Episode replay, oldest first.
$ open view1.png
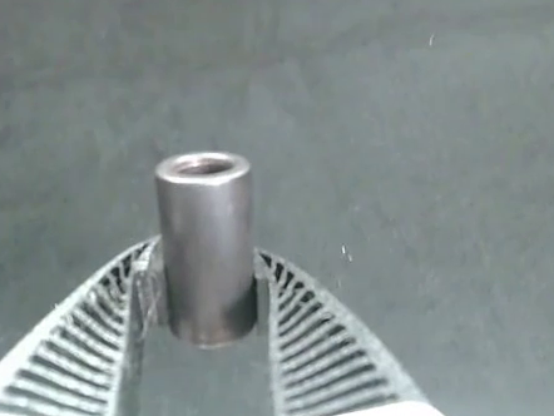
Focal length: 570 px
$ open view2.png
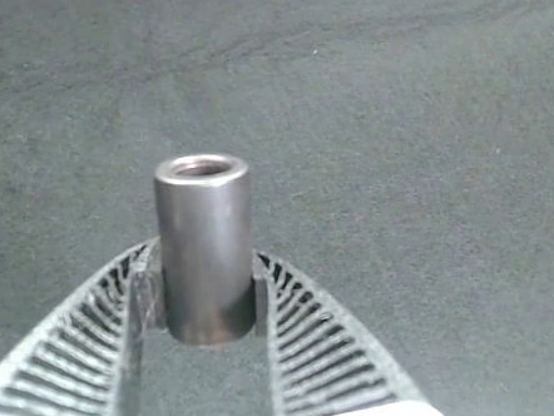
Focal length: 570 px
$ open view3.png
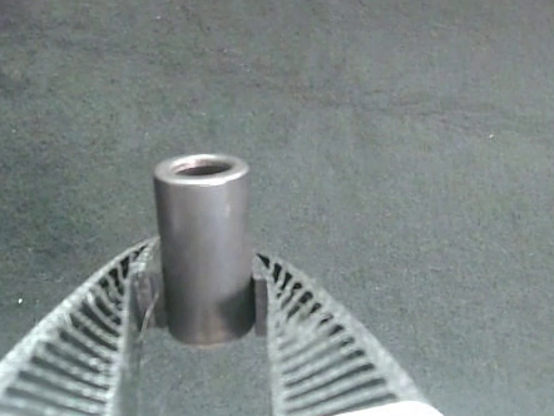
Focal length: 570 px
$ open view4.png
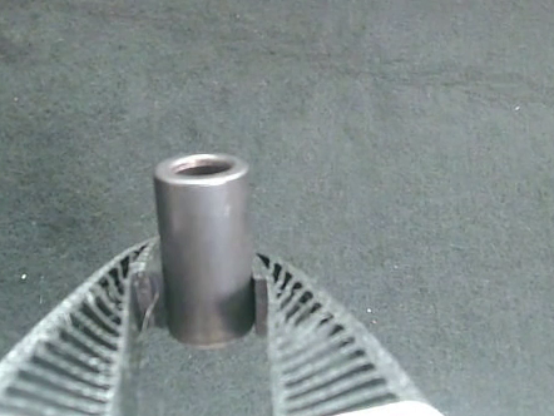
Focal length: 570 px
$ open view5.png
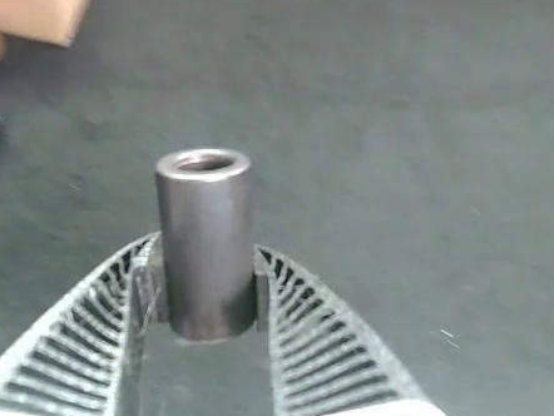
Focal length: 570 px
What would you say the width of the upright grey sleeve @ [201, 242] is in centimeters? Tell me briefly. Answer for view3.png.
From the image, the width of the upright grey sleeve @ [201, 242] is estimated at 1.8 centimetres.

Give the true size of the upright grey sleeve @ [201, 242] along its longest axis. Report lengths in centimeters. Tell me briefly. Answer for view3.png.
End to end, the upright grey sleeve @ [201, 242] spans about 3.9 centimetres.

